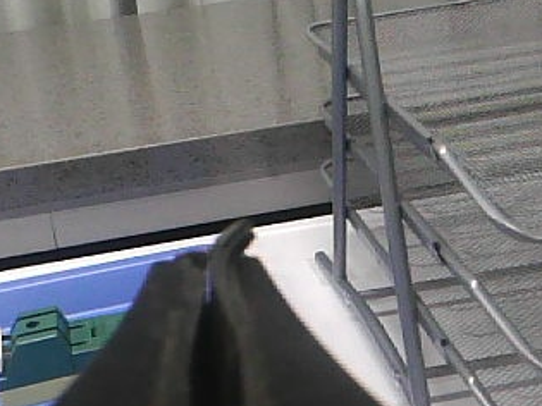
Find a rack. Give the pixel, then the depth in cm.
463,174, 40.1cm
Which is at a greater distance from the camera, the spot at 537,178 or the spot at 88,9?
The spot at 88,9.
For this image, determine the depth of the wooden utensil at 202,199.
I can't find the wooden utensil in this picture.
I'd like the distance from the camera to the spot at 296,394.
8.3cm.
